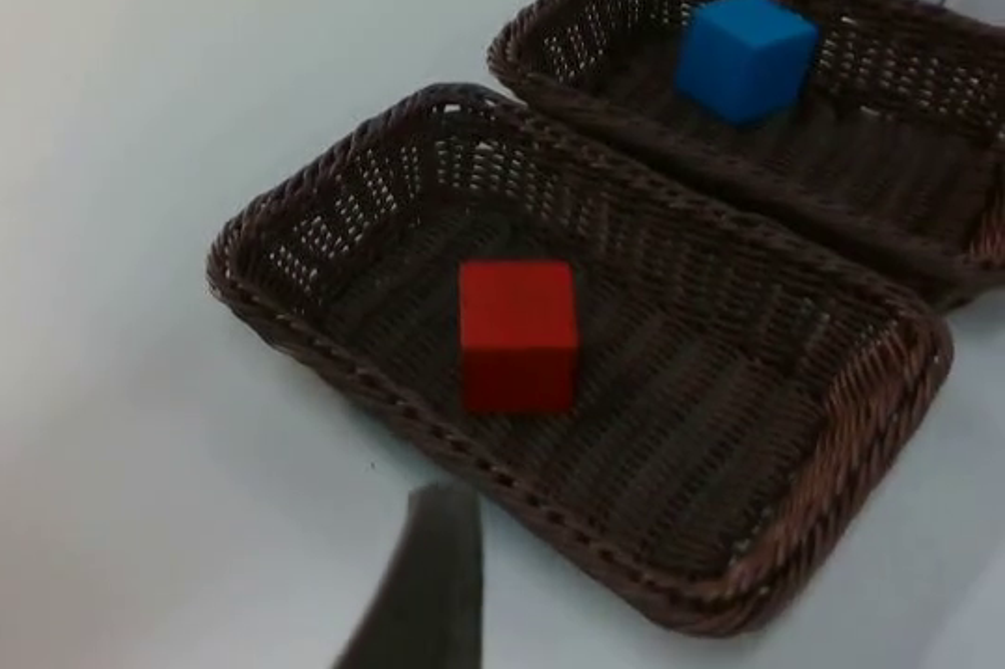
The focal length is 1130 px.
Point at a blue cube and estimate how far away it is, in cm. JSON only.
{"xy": [746, 58], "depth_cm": 61.0}
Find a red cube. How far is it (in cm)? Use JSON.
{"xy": [517, 325], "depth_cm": 48.4}
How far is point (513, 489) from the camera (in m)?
0.430
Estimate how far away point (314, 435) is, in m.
0.524
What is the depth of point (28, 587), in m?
0.474
